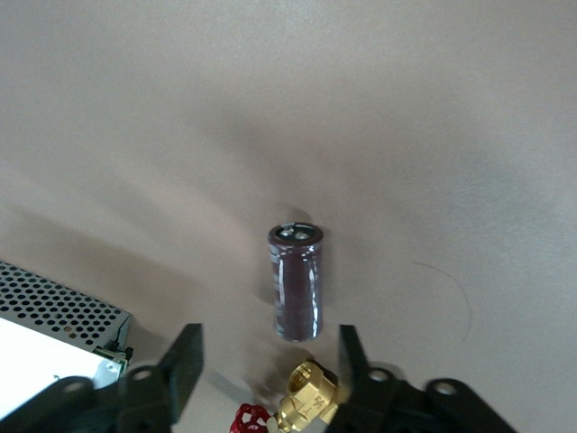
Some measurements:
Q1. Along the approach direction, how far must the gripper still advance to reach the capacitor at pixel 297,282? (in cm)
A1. 2 centimetres

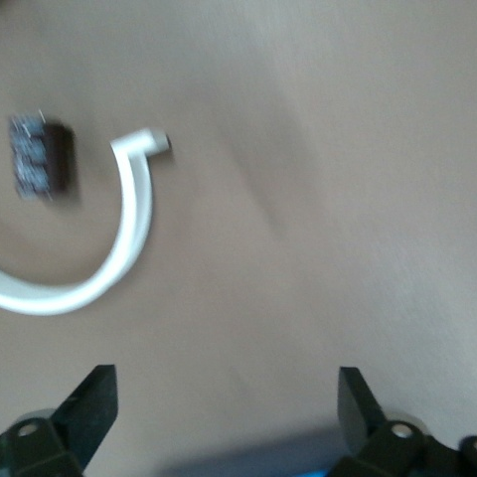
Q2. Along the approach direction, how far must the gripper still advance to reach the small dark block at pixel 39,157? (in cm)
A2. 7 centimetres

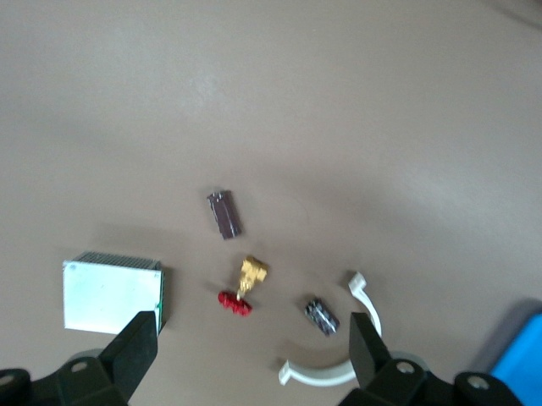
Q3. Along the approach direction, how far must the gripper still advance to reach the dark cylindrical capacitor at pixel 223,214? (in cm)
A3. 27 centimetres

